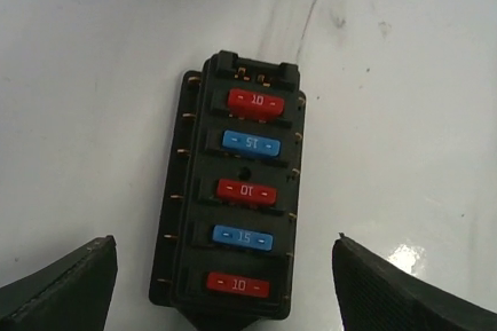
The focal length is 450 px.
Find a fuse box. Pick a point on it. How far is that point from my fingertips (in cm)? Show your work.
Where the fingertips would meet: pixel (204, 243), depth: about 15.0 cm
Fuse box: pixel (233, 201), depth: about 14.7 cm
Ahead = object depth - fingertip depth = 14.7 - 15.0 = -0.3 cm
Right of the fingertips: about 0.9 cm
Down from the fingertips: about -1.4 cm
Distance = sqrt(ahead^2 + right^2 + down^2) = sqrt((-0.3)^2 + 0.9^2 + (-1.4)^2) = 1.7 cm
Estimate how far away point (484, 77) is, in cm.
21.7
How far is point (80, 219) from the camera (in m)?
0.17
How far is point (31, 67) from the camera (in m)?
0.18
